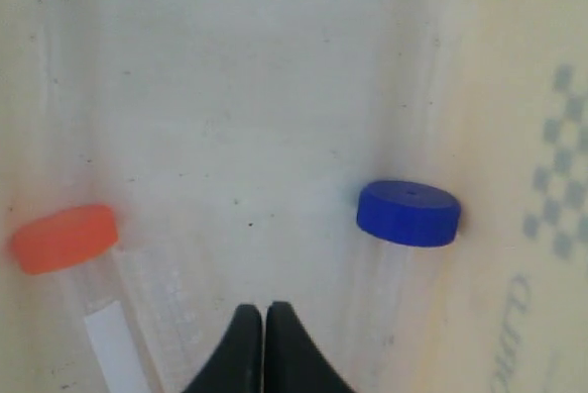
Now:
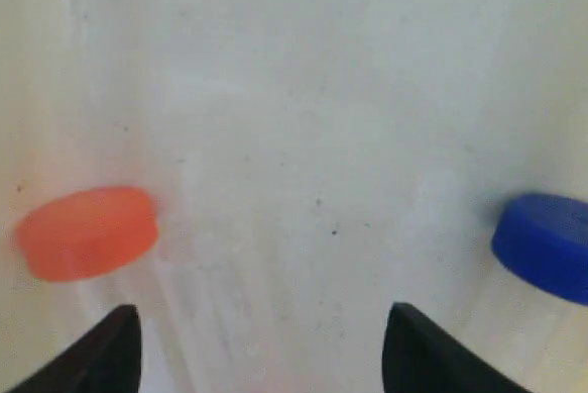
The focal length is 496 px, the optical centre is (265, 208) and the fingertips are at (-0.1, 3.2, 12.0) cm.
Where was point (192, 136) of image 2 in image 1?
[140, 162]
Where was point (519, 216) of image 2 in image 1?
[371, 195]
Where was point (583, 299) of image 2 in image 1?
[418, 243]
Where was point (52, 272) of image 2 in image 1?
[38, 267]
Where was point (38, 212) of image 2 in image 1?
[27, 225]
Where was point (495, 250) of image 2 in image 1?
[358, 222]
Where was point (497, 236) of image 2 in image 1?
[359, 212]
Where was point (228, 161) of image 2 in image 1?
[168, 177]
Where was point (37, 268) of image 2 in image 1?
[26, 265]
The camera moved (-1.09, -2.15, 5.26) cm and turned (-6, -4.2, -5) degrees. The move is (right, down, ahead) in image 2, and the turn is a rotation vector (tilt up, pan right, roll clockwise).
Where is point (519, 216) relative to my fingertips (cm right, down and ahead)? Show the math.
Same point in image 1: (371, 195)
Lens distortion: small
Without the rotation = (371, 195) rotated by (6, 4.2, 5) degrees = (414, 153)
Disparity in x = 414 - 519 = -105 px
Pixels from centre = 414 - 265 = 149 px
Depth = (focal length · move right - pixels from centre · move ahead) / disparity = (496 · (-1.09) - 149 · 5.26) / (-105) = (-540.64 - 783.74) / (-105) = -1324.38 / (-105) = 12.6 cm
Right of the camera = (x - centre x) · depth / focal length = (519 - 265) · 12.6 / 496 = 6.5 cm
Down from the camera = (y - centre y) · depth / focal length = (216 - 208) · 12.6 / 496 = 0.2 cm
From the fingertips = (right, down, depth) - fingertips = (6.5, 0.2, 12.6) - (-0.1, 3.2, 12.0) = (6.6, -3.0, 0.6) cm
Between the fingers? no
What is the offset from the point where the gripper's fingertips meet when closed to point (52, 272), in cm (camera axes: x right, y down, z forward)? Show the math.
Same point in image 1: (38, 267)
Lens distortion: small
Without the rotation = (38, 267) rotated by (6, 4.2, 5) degrees = (80, 196)
Disparity in y = 196 - 272 = -76 px
Pixels from centre = 196 - 208 = -12 px
Depth = (focal length · move down - pixels from centre · move ahead) / disparity = (496 · (-2.15) - (-12) · 5.26) / (-76) = (-1066.4 - (-63.12)) / (-76) = -1003.28 / (-76) = 13.2 cm
Right of the camera = (x - centre x) · depth / focal length = (52 - 265) · 13.2 / 496 = -5.7 cm
Down from the camera = (y - centre y) · depth / focal length = (272 - 208) · 13.2 / 496 = 1.7 cm
From the fingertips = (right, down, depth) - fingertips = (-5.7, 1.7, 13.2) - (-0.1, 3.2, 12.0) = (-5.6, -1.5, 1.2) cm
Between the fingers? no
